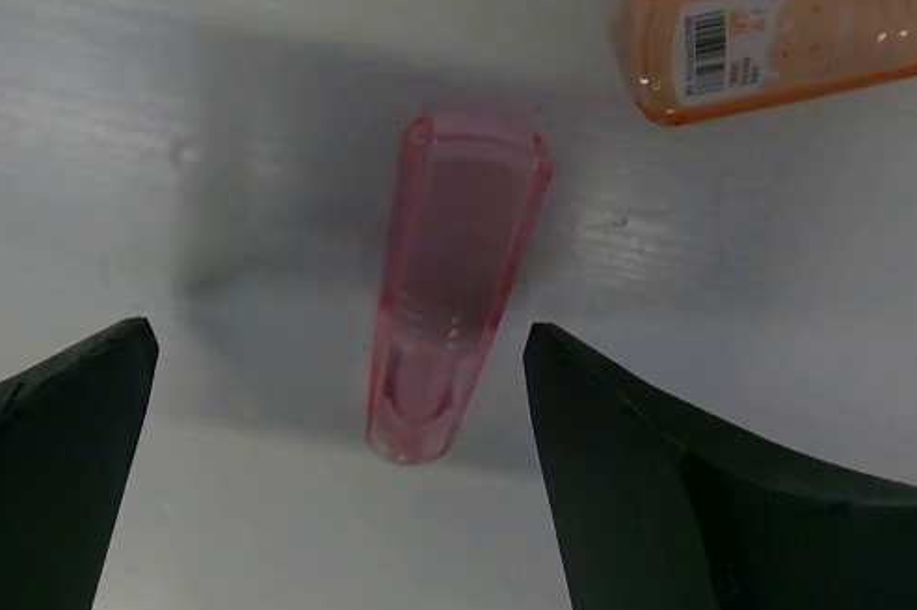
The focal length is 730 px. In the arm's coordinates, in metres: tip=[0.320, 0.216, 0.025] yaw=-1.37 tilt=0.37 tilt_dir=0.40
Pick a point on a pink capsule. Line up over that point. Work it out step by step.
Pink capsule: pixel (452, 279)
Where the gripper would land: (341, 310)
Gap right in the picture ≈ 0.023 m
Gap up in the picture ≈ 0.014 m
Picture right, in the arm's axes = (cos(yaw), sin(yaw)) = (cos(-1.37), sin(-1.37)) = (0.199, -0.980)
Picture up, in the arm's axes = (-sin(yaw), cos(yaw)) = (0.980, 0.199)
Move = gap right × picture right + gap up × picture up = 0.023 × (0.199, -0.980) + 0.014 × (0.980, 0.199) = (0.018, -0.020) m
New position = tip + move = (0.320, 0.216) + (0.018, -0.020) = (0.338, 0.196) m
Length of the move = √(0.018² + (-0.020)²) = 0.027 m
Lined up before the move (within 0.02 m)? 0.027 ≥ 0.02, so no
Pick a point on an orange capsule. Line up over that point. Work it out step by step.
Orange capsule: pixel (795, 8)
Where the gripper would land: (341, 310)
Gap right in the picture ≈ 0.071 m
Gap up in the picture ≈ 0.067 m
Picture right, in the arm's axes = (cos(yaw), sin(yaw)) = (cos(-1.37), sin(-1.37)) = (0.199, -0.980)
Picture up, in the arm's axes = (-sin(yaw), cos(yaw)) = (0.980, 0.199)
Move = gap right × picture right + gap up × picture up = 0.071 × (0.199, -0.980) + 0.067 × (0.980, 0.199) = (0.080, -0.056) m
New position = tip + move = (0.320, 0.216) + (0.080, -0.056) = (0.400, 0.160) m
Length of the move = √(0.080² + (-0.056)²) = 0.098 m
Lined up before the move (within 0.02 m)? 0.098 ≥ 0.02, so no
